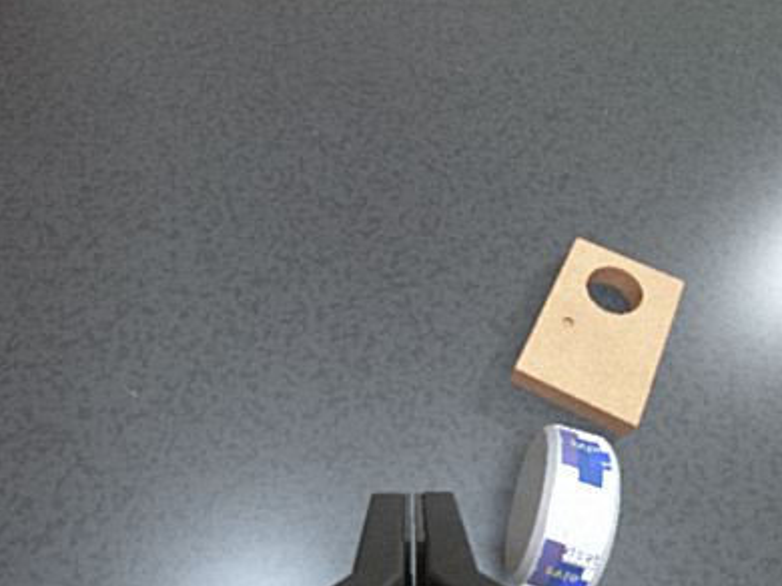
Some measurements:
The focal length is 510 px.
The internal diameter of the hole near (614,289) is 1.6 in.
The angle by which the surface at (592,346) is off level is 0 degrees.
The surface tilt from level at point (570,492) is 2 degrees.
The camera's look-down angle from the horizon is 57 degrees.
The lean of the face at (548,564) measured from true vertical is 40 degrees.
